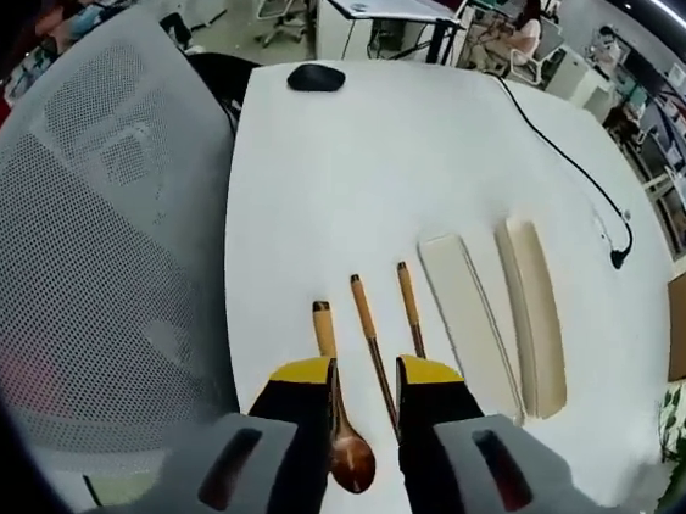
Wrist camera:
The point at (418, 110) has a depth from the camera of 36 cm.
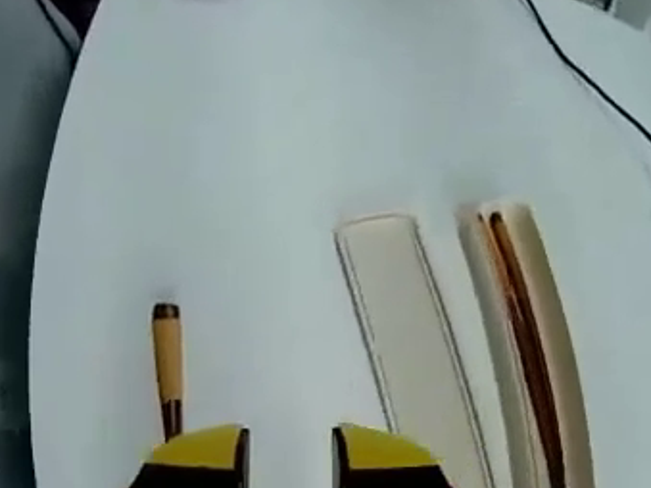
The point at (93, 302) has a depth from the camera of 21 cm.
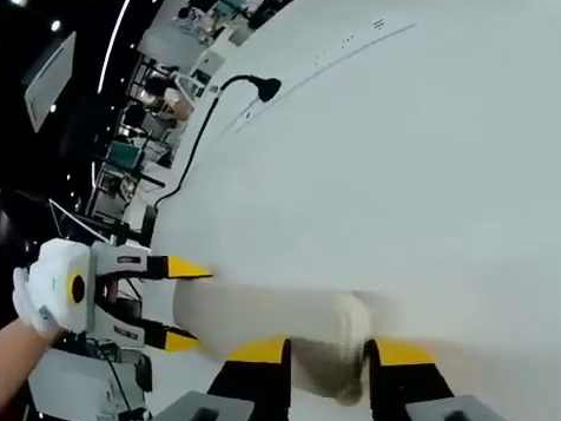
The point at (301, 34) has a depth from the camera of 37 cm.
